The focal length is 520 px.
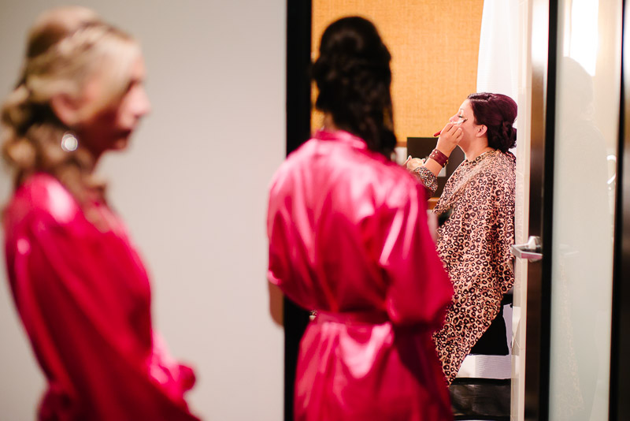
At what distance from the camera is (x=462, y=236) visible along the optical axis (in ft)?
6.94

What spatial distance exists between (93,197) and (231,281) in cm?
47

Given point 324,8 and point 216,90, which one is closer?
point 216,90

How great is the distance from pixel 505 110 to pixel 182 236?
1743mm

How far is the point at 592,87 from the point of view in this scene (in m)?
1.26

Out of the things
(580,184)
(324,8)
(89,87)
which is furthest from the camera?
(324,8)

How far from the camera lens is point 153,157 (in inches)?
41.4

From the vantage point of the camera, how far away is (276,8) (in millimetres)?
1063

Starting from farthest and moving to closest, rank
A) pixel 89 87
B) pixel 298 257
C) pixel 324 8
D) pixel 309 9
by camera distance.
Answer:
pixel 324 8, pixel 309 9, pixel 298 257, pixel 89 87

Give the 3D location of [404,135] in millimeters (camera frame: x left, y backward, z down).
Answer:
(-504, -2939, -420)

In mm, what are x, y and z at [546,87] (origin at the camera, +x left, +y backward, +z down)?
(-605, -1358, -321)

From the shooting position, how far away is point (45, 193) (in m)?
0.63

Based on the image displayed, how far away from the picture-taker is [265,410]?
1138 mm

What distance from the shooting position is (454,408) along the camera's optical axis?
7.47 ft

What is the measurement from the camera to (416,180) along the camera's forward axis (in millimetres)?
919

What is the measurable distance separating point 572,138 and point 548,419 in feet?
2.52

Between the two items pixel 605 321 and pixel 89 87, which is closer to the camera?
pixel 89 87

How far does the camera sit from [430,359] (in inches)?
37.8

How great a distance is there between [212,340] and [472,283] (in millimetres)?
1274

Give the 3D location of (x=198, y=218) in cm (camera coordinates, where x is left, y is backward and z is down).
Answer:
(24, -109, 2)

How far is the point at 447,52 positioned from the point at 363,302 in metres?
2.32

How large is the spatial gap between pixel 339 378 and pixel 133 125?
1.78ft
